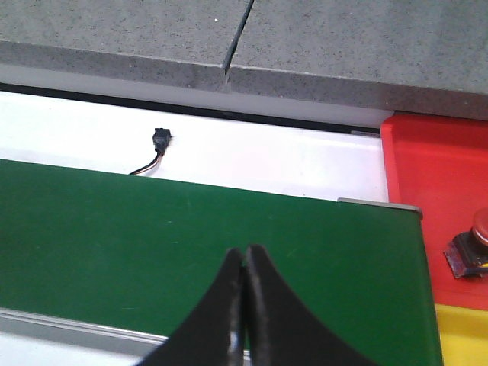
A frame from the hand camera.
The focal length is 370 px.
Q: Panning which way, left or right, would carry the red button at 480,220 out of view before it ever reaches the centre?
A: left
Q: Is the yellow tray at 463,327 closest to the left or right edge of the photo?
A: right
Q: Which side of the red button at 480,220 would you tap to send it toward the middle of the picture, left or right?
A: right
